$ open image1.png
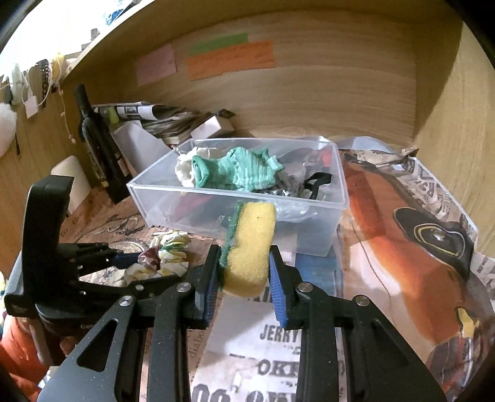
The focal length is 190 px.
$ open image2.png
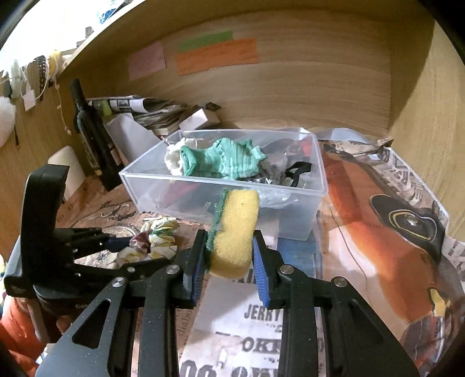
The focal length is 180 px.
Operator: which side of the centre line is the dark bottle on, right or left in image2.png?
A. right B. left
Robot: B. left
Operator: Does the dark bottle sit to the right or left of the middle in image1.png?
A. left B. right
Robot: A. left
